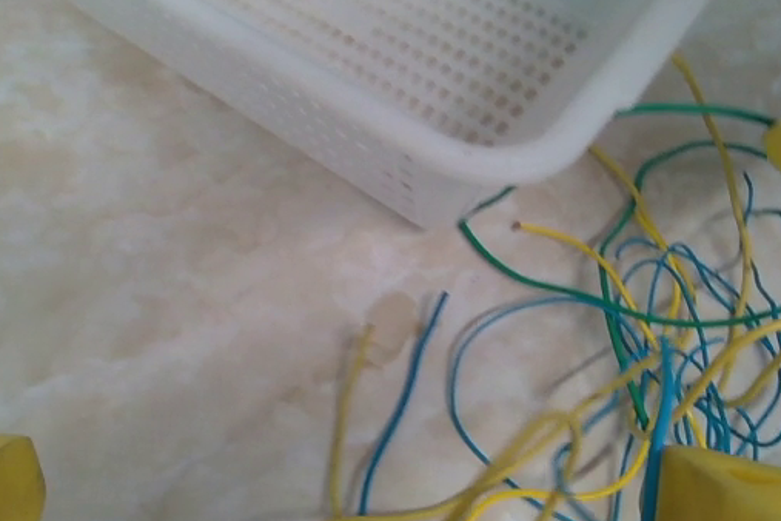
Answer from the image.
Query: Which direction and how far sideways to align the fingertips with the white basket at (438, 33), in millimeters?
Result: right 57 millimetres
Query: gripper pushed 750 millimetres where it points... still short of the white basket at (438, 33)?
Result: no
Query: Looking at the wrist camera feed, what's the up/down separation between the white basket at (438, 33) and the gripper's pointing line, in millimeters?
Result: up 30 millimetres
